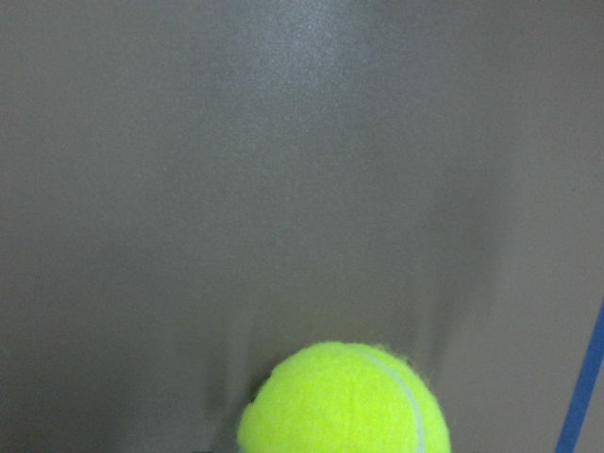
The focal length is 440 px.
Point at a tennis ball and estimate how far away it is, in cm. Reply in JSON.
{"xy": [338, 396], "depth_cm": 12.4}
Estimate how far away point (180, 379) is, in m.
0.164
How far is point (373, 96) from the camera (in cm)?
17.8
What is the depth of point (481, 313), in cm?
18.9
